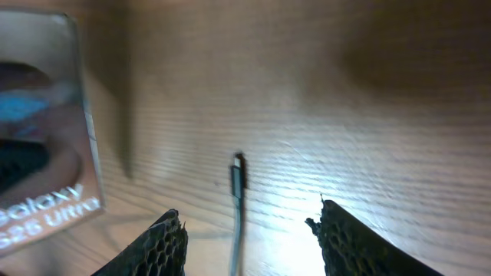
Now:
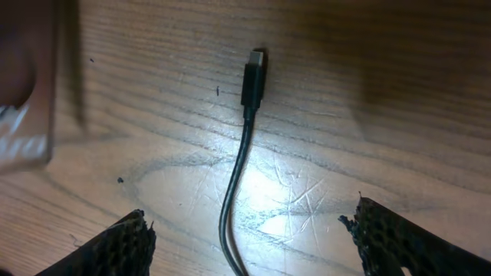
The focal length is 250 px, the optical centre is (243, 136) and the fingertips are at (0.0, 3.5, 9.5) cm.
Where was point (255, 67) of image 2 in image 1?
[233, 167]
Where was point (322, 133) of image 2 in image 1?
[295, 212]
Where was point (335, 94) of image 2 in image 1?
[298, 182]
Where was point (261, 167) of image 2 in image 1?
[257, 239]
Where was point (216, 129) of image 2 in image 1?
[221, 211]
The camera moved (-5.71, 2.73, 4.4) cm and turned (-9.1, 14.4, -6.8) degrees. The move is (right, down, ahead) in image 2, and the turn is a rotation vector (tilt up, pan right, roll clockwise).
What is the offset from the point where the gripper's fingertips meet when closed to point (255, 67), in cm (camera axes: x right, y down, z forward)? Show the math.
Match in image 1: (233, 167)
Lens distortion: small
Corrected for the turn = (233, 167) rotated by (9.1, -14.4, 6.8) degrees = (167, 122)
Disparity in x = 167 - 255 = -88 px
Pixels from centre = 167 - 243 = -76 px
Depth = (focal length * move right - pixels from centre * move ahead) / disparity = (250 * (-5.71) - (-76) * 4.4) / (-88) = (-1427.5 - (-334.4)) / (-88) = -1093.1 / (-88) = 12.4 cm
Right of the camera = (x - centre x) * depth / focal length = (255 - 243) * 12.4 / 250 = 0.6 cm
Down from the camera = (y - centre y) * depth / focal length = (67 - 136) * 12.4 / 250 = -3.4 cm
Offset = (right, down, depth) - fingertips = (0.6, -3.4, 12.4) - (0.0, 3.5, 9.5) = (0.6, -6.9, 2.9) cm
Between the fingers? no
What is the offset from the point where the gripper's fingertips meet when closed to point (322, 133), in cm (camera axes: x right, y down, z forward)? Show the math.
Match in image 1: (295, 212)
Lens distortion: small
Corrected for the turn = (295, 212) rotated by (9.1, -14.4, 6.8) degrees = (224, 171)
Disparity in x = 224 - 322 = -98 px
Pixels from centre = 224 - 243 = -19 px
Depth = (focal length * move right - pixels from centre * move ahead) / disparity = (250 * (-5.71) - (-19) * 4.4) / (-98) = (-1427.5 - (-83.6)) / (-98) = -1343.9 / (-98) = 13.7 cm
Right of the camera = (x - centre x) * depth / focal length = (322 - 243) * 13.7 / 250 = 4.3 cm
Down from the camera = (y - centre y) * depth / focal length = (133 - 136) * 13.7 / 250 = -0.2 cm
Offset = (right, down, depth) - fingertips = (4.3, -0.2, 13.7) - (0.0, 3.5, 9.5) = (4.3, -3.7, 4.2) cm
Between the fingers? no
